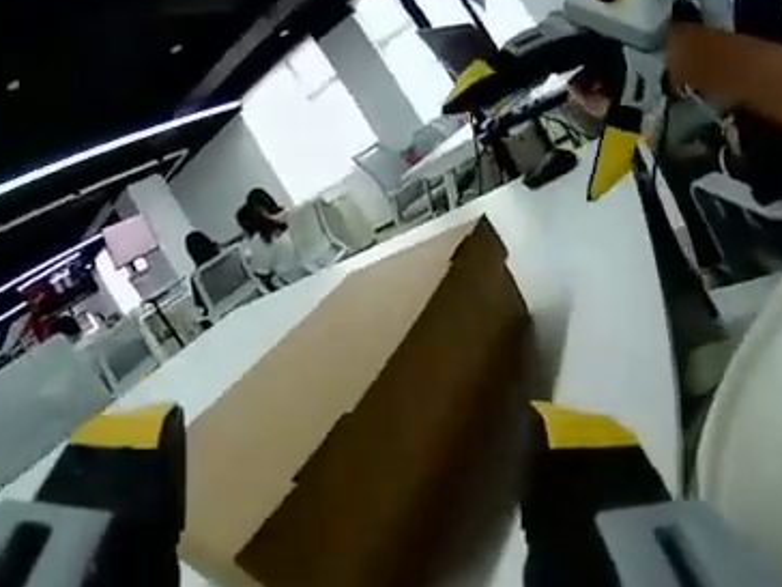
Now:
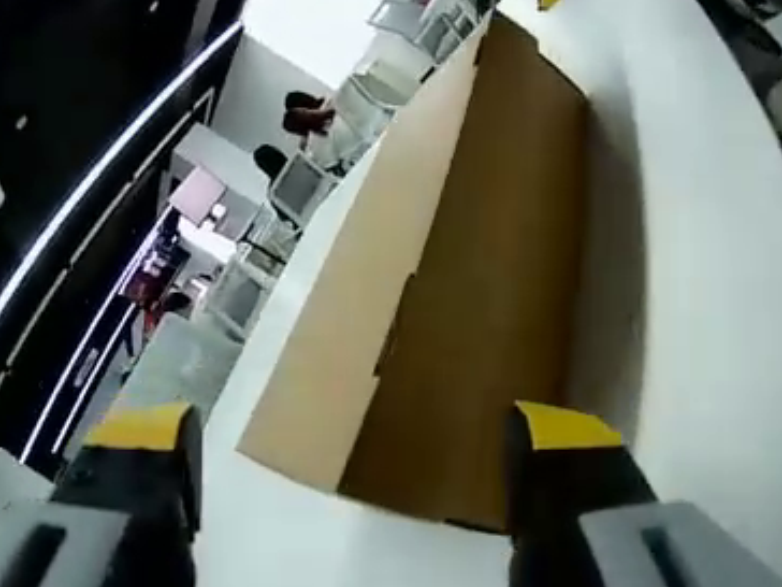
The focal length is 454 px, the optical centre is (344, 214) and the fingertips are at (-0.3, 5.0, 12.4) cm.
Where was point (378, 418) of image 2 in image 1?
[284, 516]
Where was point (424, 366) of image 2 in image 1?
[330, 497]
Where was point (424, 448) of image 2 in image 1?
[313, 559]
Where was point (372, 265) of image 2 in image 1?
[304, 389]
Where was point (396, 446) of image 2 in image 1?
[291, 544]
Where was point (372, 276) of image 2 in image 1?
[301, 398]
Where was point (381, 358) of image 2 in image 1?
[301, 469]
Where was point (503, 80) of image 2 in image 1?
[468, 279]
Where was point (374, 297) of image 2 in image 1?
[300, 417]
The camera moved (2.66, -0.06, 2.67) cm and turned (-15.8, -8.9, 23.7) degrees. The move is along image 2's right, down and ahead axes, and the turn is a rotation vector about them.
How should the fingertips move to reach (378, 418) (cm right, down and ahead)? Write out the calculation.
Same point in image 1: (284, 516)
Lens distortion: too large to triangulate
Depth ≈ 13.2 cm
Right of the camera ≈ 1.1 cm
Down from the camera ≈ 6.4 cm
From the fingertips = (right, down, depth) - fingertips = (1.1, 6.4, 13.2) - (-0.3, 5.0, 12.4) = (1.4, 1.4, 0.8) cm
Is that point where the fingertips would close? maybe
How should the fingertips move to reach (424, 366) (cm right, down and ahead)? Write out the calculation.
Same point in image 1: (330, 497)
Lens distortion: too large to triangulate
Depth ≈ 14.7 cm
Right of the camera ≈ 2.7 cm
Down from the camera ≈ 5.2 cm
From the fingertips = (right, down, depth) - fingertips = (2.7, 5.2, 14.7) - (-0.3, 5.0, 12.4) = (3.0, 0.2, 2.3) cm
Is that point where the fingertips would close? no
